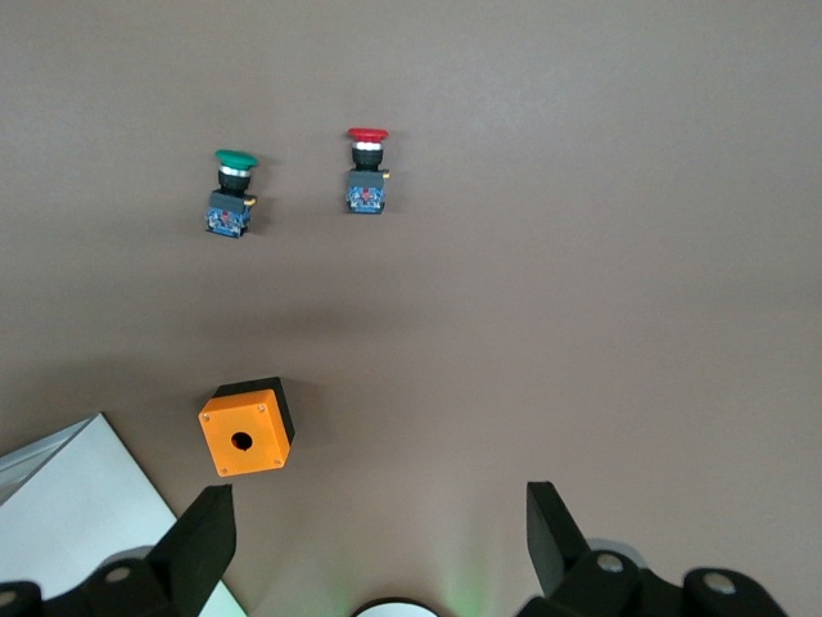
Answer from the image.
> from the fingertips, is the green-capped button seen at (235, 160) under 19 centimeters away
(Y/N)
N
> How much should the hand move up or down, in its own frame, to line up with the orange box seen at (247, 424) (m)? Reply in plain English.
The TCP, moving up or down in the end effector's frame to center on the orange box seen at (247, 424), needs to go 0.098 meters down.
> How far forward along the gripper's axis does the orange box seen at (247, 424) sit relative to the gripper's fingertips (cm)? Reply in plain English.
The approach-axis offset between the TCP and the orange box seen at (247, 424) is 34.2 centimeters.
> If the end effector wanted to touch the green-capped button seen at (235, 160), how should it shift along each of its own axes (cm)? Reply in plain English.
The hand-frame displacement from the fingertips to the green-capped button seen at (235, 160) is 15.2 centimeters to the left, 16.4 centimeters up and 32.0 centimeters forward.
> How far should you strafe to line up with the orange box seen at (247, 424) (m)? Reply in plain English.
The lateral offset of the orange box seen at (247, 424) from the gripper fingertips is 0.159 meters to the left.
